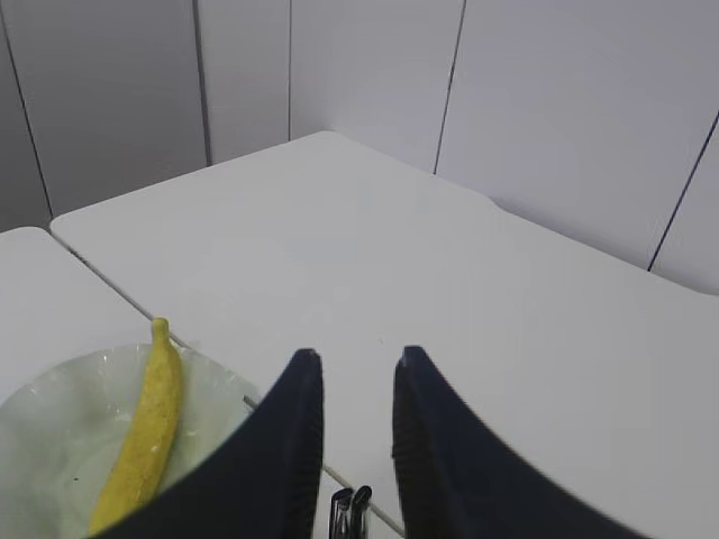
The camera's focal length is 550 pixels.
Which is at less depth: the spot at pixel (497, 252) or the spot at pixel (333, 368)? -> The spot at pixel (333, 368).
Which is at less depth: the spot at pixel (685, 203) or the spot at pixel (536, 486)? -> The spot at pixel (536, 486).
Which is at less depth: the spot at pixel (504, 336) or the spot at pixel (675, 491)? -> The spot at pixel (675, 491).
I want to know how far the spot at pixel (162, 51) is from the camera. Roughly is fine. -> 55 in.
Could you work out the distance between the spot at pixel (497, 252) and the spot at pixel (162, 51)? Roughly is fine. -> 40 in.
